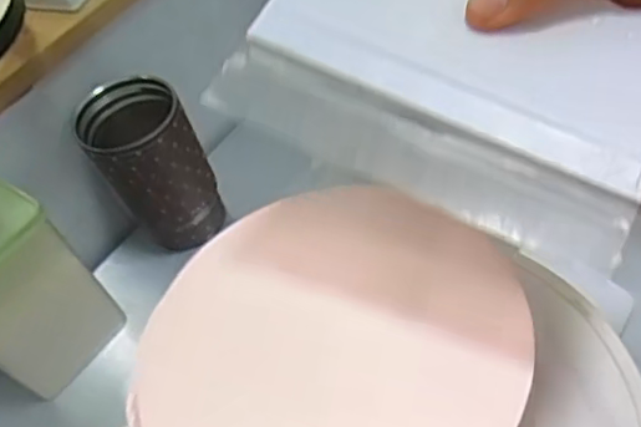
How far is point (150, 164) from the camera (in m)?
0.602
